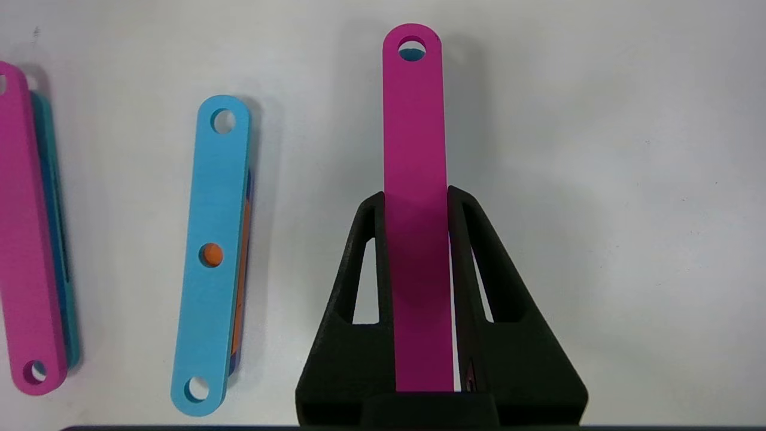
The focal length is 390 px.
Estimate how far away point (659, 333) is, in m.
0.145
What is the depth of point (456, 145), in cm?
15.1
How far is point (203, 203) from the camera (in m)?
0.144
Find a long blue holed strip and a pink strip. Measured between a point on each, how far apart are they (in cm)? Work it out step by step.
Long blue holed strip: at (208, 339), depth ≈ 14.3 cm
Pink strip: at (413, 85), depth ≈ 13.0 cm
Difference in the image plane ≈ 11.6 cm
Depth difference = 14.3 - 13.0 = 1.3 cm
Total distance = √(difference in the image plane² + depth difference²) = √(11.6² + 1.3²) = 11.7 cm
